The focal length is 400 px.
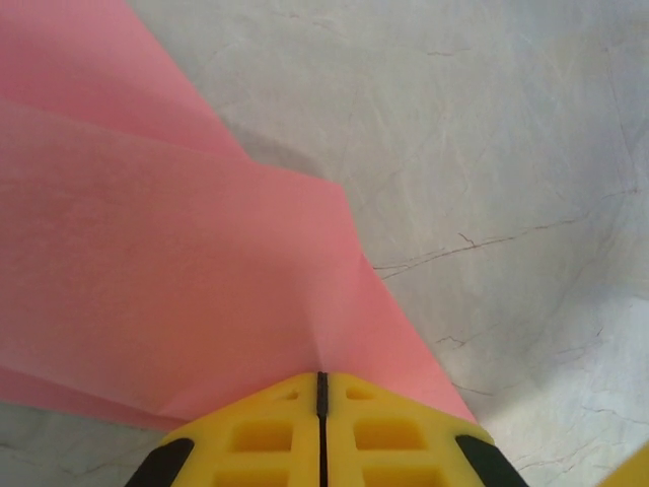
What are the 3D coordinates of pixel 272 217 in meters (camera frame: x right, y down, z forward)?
(-0.009, -0.005, 0.079)

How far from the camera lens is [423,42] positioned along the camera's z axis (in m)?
0.100

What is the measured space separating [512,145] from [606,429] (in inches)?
5.36

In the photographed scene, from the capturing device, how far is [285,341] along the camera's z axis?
8.6 centimetres

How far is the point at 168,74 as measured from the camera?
7.0 centimetres

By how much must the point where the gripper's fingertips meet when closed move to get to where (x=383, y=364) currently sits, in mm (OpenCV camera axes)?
(16, -4, 10)

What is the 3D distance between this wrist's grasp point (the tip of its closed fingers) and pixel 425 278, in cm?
4.2

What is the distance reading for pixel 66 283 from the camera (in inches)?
2.48

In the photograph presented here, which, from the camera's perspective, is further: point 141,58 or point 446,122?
point 446,122

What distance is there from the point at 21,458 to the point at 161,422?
2.2 centimetres

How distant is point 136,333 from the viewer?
70mm

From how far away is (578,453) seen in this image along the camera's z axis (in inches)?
6.28

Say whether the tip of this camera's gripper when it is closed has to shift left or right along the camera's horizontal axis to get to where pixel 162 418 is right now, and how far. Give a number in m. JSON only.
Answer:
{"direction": "left", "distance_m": 0.031}

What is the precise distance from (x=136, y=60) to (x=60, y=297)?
0.135 ft

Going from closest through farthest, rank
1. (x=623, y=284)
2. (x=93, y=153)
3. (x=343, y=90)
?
(x=93, y=153) → (x=343, y=90) → (x=623, y=284)

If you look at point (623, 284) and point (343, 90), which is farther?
point (623, 284)

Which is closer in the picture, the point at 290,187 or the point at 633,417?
the point at 290,187

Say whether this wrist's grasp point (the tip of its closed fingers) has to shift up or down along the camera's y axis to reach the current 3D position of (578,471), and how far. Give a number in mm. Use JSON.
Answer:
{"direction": "down", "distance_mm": 57}

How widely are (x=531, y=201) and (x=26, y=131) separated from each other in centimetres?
13.3

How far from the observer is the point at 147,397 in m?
0.073

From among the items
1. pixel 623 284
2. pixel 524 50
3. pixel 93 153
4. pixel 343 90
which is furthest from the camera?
pixel 623 284

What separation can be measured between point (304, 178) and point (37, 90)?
0.159 feet

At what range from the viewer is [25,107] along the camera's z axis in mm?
61

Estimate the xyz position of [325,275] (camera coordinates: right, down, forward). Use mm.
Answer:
(1, 7, 88)

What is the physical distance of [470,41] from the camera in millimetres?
108

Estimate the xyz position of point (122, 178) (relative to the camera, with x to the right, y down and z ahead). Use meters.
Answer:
(-0.033, -0.011, 0.066)

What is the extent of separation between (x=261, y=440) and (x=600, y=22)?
16.9 cm
